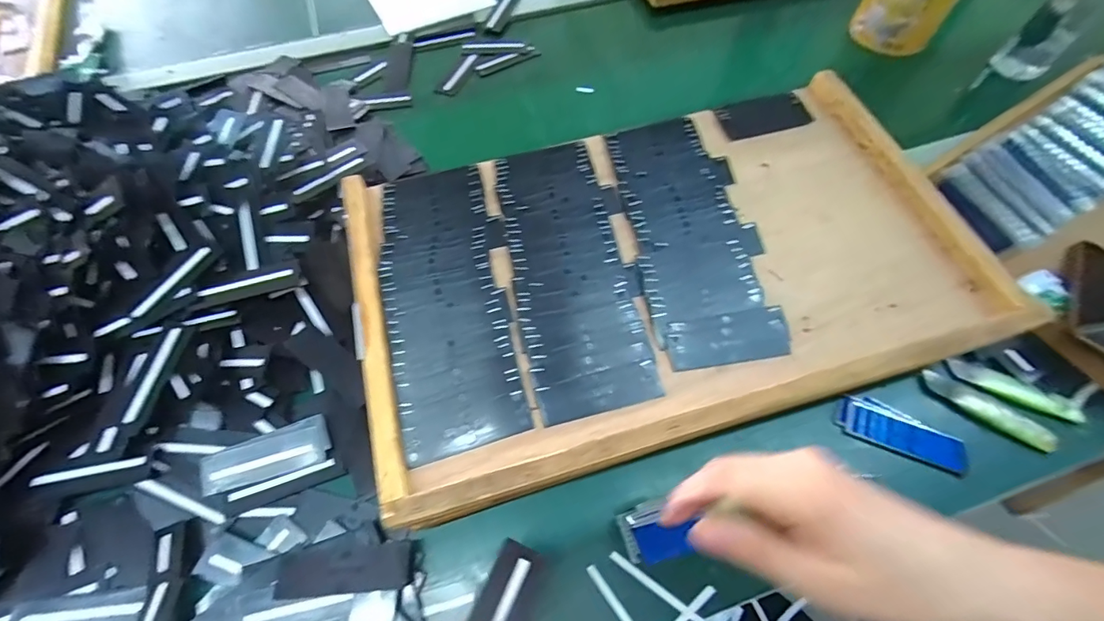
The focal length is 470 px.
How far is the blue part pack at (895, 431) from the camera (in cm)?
39.2
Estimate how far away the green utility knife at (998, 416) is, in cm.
40.3
